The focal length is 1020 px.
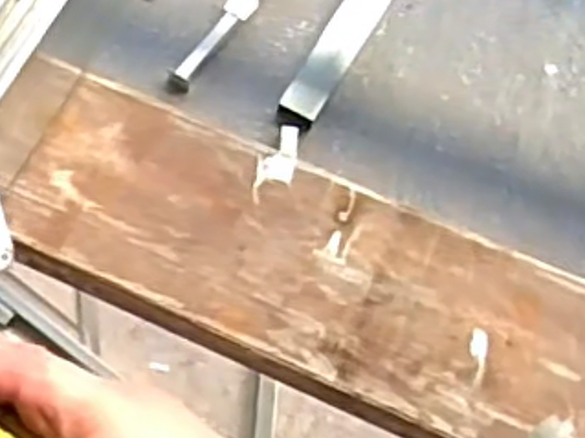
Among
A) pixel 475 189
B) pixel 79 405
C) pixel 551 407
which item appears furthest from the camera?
pixel 475 189

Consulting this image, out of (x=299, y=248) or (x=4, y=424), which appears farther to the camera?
(x=299, y=248)

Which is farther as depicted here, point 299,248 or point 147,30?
point 147,30

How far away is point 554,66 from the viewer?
1628 mm

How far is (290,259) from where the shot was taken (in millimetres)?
734

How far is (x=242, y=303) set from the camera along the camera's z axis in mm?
710

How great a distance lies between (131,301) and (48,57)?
0.612 ft

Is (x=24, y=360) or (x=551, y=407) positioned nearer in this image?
(x=24, y=360)

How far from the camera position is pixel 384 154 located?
5.018 ft

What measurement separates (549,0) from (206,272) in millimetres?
1143

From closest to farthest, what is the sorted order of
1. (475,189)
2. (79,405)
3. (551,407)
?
(79,405), (551,407), (475,189)

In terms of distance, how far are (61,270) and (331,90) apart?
2.818 feet

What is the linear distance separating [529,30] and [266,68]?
0.437 metres

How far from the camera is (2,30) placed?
0.685 metres

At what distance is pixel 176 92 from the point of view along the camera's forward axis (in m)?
1.535

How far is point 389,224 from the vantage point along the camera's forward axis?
2.460 feet

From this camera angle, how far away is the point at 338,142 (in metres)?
1.517

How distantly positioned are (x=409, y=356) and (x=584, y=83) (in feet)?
3.390

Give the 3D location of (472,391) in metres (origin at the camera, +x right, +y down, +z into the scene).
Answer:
(0.120, 0.115, 0.710)

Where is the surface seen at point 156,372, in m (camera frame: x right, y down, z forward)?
(-0.179, 0.202, 1.358)

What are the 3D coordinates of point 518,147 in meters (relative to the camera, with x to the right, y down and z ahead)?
(0.341, -0.110, 1.571)

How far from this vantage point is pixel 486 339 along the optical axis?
2.362 ft

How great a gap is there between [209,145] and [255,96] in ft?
2.523
